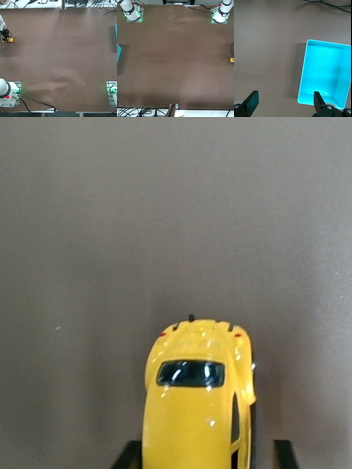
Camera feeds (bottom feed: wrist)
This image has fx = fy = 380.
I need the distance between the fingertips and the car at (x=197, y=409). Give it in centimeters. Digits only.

5

